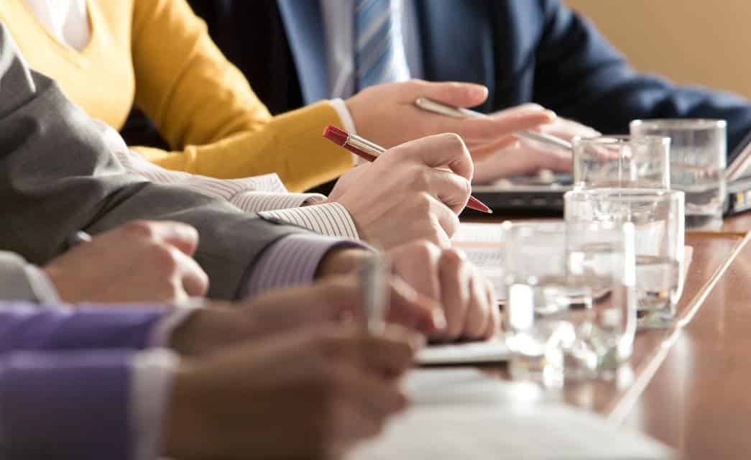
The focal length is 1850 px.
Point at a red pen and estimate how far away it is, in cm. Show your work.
Pixel: (374, 152)
Edges: (323, 131), (491, 212)
Apparent size = sqrt((491 - 323)^2 + (212 - 131)^2) = 187 px
True size ≈ 13.2 cm
Distance from the camera = focal length * true size / apparent size = 1850 * 13.2 / 187 = 130.6 cm
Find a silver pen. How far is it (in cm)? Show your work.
Pixel: (473, 114)
Edges: (415, 100), (570, 146)
Apparent size = sqrt((570 - 415)^2 + (146 - 100)^2) = 162 px
True size ≈ 13.7 cm
Distance from the camera = focal length * true size / apparent size = 1850 * 13.7 / 162 = 156.5 cm
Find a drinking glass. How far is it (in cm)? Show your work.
Pixel: (568, 300)
Edges: (556, 385), (578, 223)
Apparent size = sqrt((578 - 556)^2 + (385 - 223)^2) = 163 px
True size ≈ 8.4 cm
Distance from the camera = focal length * true size / apparent size = 1850 * 8.4 / 163 = 95.3 cm
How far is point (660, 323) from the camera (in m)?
1.08
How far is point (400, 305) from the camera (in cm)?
89.8
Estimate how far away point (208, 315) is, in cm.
82.1
